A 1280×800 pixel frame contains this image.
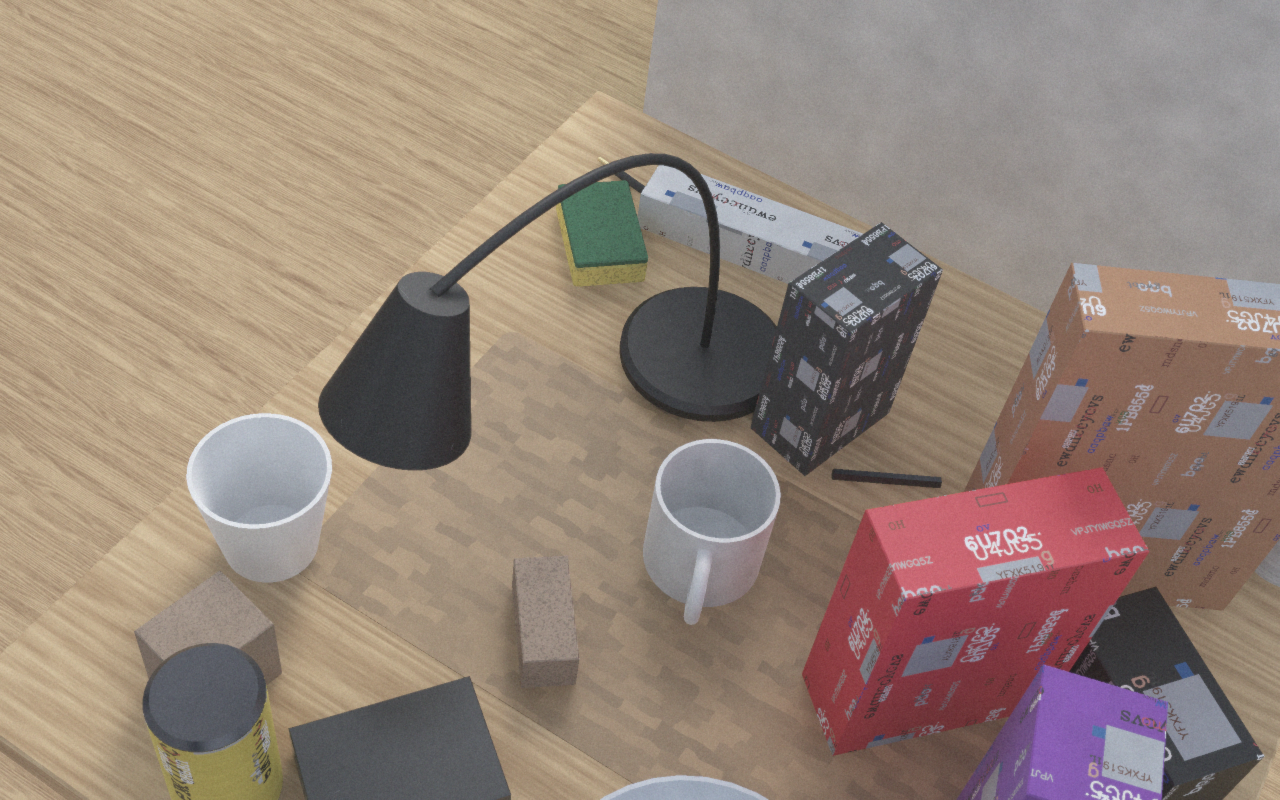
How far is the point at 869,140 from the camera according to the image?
1.383m

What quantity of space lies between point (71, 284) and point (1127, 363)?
1913 mm

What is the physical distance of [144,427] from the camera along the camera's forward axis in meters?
2.223

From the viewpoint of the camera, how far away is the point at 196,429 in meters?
2.230

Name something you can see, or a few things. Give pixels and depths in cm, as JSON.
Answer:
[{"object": "plug", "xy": [626, 177], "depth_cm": 128.5}, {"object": "can", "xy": [213, 725], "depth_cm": 81.8}]

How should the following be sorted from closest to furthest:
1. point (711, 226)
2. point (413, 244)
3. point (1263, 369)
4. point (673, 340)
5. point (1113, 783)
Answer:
point (1113, 783) → point (1263, 369) → point (711, 226) → point (673, 340) → point (413, 244)

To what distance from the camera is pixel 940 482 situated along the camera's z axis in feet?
3.663

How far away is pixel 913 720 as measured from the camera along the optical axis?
96.7 cm

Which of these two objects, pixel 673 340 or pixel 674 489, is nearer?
pixel 674 489

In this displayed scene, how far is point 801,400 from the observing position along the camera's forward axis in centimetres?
107.1

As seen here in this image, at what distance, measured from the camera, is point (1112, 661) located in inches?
37.54

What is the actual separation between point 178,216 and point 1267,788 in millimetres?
1858

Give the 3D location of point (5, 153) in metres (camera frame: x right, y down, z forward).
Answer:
(-1.062, -0.413, 2.539)

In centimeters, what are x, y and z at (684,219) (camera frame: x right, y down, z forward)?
(3.6, -14.6, 123.0)

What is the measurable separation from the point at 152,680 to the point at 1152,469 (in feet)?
2.006

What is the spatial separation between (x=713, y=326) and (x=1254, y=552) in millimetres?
420

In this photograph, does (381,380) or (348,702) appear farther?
(348,702)

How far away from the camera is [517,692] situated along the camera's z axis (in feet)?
3.224
